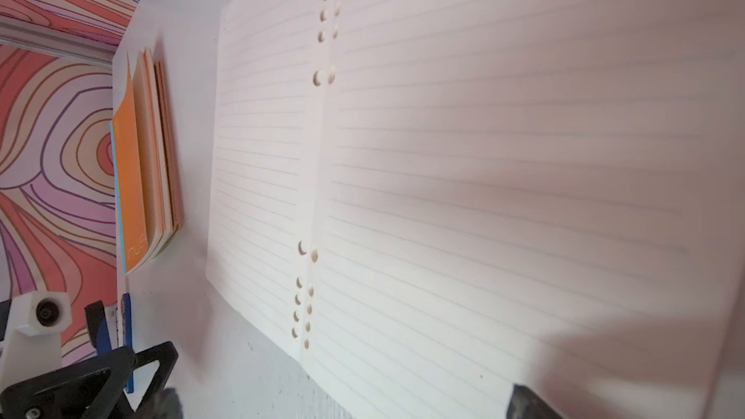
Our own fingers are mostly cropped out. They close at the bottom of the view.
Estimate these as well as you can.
how much to move the arm left or right and up or down so it lines up with the notebook near (504, 97)
Report lengths in cm.
4.9 cm right / 7.1 cm up
find the forward offset of the notebook near (504, 97) from the fingertips along the gripper's pointing direction
Report lengths in cm.
5.1 cm
